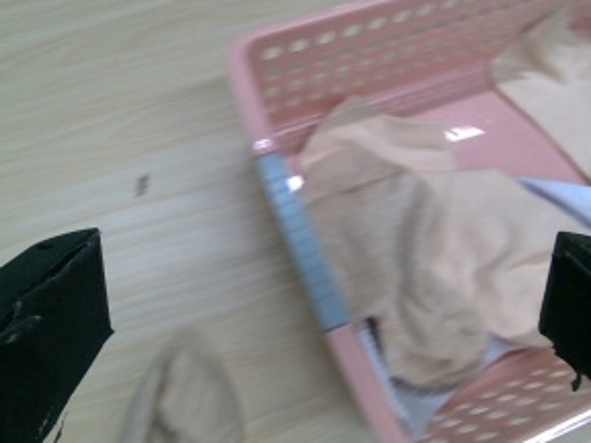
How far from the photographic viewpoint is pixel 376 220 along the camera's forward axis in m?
0.26

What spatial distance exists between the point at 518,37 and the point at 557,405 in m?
0.24

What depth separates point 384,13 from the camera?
235 mm

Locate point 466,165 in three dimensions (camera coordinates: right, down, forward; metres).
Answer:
(0.111, -0.037, 0.293)

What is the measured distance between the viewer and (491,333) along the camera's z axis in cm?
24.4

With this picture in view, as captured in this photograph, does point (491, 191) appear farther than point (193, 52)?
No

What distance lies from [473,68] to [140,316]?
0.28 metres

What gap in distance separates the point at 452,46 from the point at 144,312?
0.25 metres

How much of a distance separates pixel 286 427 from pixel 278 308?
0.06 m

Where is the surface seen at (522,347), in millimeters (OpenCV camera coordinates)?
(125, 70, 247)

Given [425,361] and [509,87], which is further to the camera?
[509,87]

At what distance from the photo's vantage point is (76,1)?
12.48 inches

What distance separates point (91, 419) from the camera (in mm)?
231

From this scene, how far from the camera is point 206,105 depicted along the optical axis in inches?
11.67

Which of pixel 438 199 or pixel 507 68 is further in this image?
pixel 507 68

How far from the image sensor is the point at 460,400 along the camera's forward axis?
0.766ft

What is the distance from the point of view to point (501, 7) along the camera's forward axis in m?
0.27

